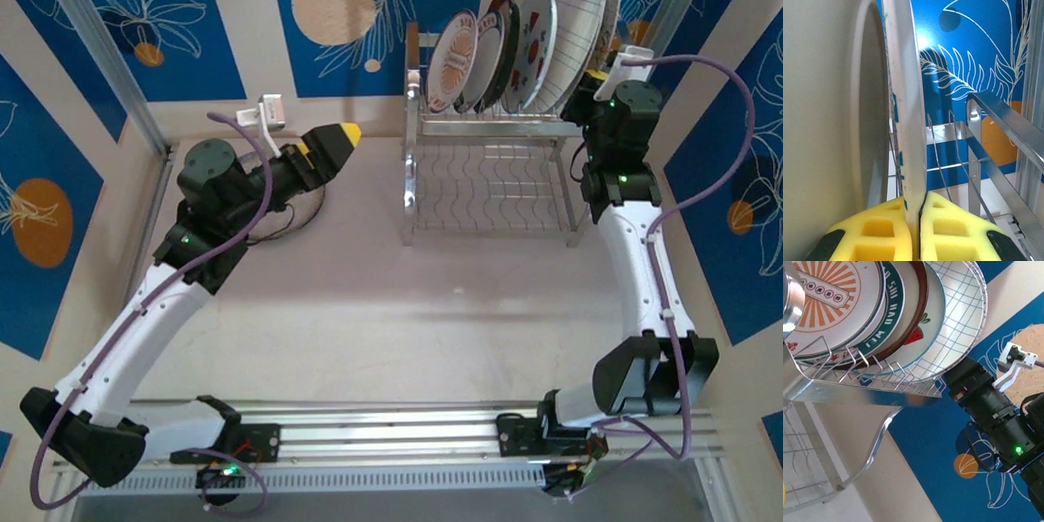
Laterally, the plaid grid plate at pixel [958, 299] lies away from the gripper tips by 51mm to the right.
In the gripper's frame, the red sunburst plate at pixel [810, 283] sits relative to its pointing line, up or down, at 6mm up.
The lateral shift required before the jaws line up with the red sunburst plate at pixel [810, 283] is 140mm to the left.
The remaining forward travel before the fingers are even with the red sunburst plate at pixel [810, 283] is 296mm.
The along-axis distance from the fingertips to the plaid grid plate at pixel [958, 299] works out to 422mm.
